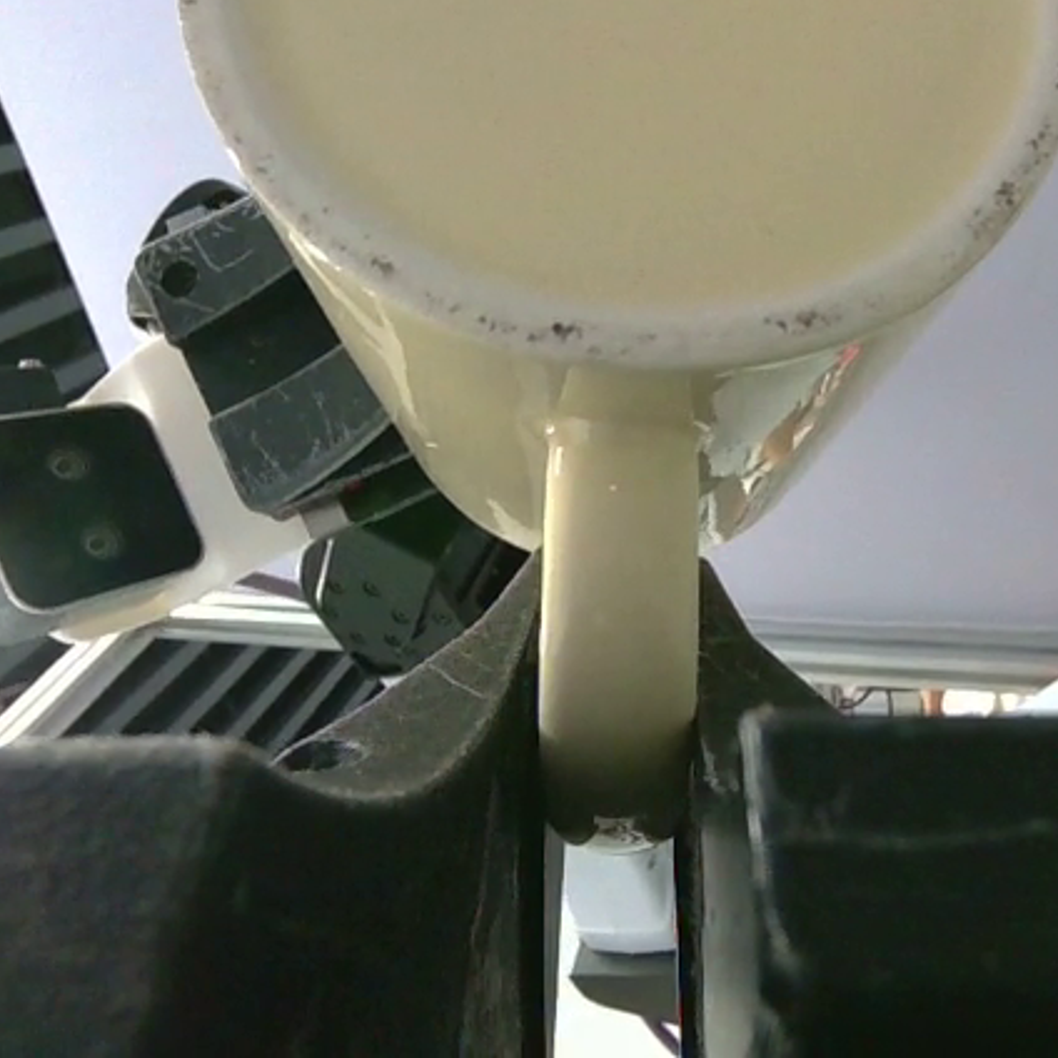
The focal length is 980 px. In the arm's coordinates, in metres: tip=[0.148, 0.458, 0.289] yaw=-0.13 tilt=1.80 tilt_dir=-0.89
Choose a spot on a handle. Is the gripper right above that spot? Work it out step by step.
Handle: pixel (617, 647)
Where the gripper would land: (652, 562)
Offset right in the picture ≈ -0.051 m
Offset up in the picture ≈ -0.005 m
Picture right, in the arm's axes = (cos(yaw), sin(yaw)) = (cos(-0.13), sin(-0.13)) = (0.992, -0.130)
Picture up, in the arm's axes = (-sin(yaw), cos(yaw)) = (0.130, 0.992)
Move = offset right · picture right + offset up · picture up = -0.051 · (0.992, -0.130) + (-0.005) · (0.130, 0.992) = (-0.051, 0.002) m
Target = tip + move = (0.148, 0.458) + (-0.051, 0.002) = (0.097, 0.460) m
Length of the move = √((-0.051)² + 0.002²) = 0.051 m
Lined up (within 0.02 m)? 0.051 ≥ 0.02, so no
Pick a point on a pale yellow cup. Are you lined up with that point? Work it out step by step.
Pale yellow cup: pixel (622, 153)
Where the gripper would land: (652, 562)
Offset right in the picture ≈ -0.045 m
Offset up in the picture ≈ -0.053 m (measured in the arm's xy plane; from this camera angle, the point appears above the landing spot)
Picture right, in the arm's axes = (cos(yaw), sin(yaw)) = (cos(-0.13), sin(-0.13)) = (0.992, -0.130)
Picture up, in the arm's axes = (-sin(yaw), cos(yaw)) = (0.130, 0.992)
Move = offset right · picture right + offset up · picture up = -0.045 · (0.992, -0.130) + (-0.053) · (0.130, 0.992) = (-0.052, -0.047) m
Target = tip + move = (0.148, 0.458) + (-0.052, -0.047) = (0.096, 0.411) m
Length of the move = √((-0.052)² + (-0.047)²) = 0.070 m
Lined up (within 0.02 m)? 0.070 ≥ 0.02, so no
